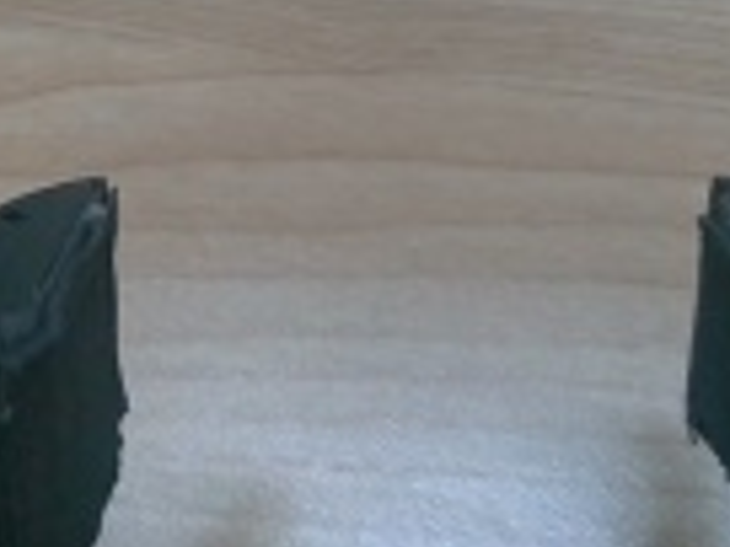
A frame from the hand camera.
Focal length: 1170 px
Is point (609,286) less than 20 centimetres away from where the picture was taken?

Yes

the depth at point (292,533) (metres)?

Approximately 0.130 metres

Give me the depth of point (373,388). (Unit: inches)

Approximately 5.4 inches

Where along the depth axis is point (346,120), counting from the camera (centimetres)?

Approximately 15.5 centimetres

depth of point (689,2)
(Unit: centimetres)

Approximately 15.9 centimetres

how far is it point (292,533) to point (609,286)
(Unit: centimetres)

Approximately 4.7 centimetres

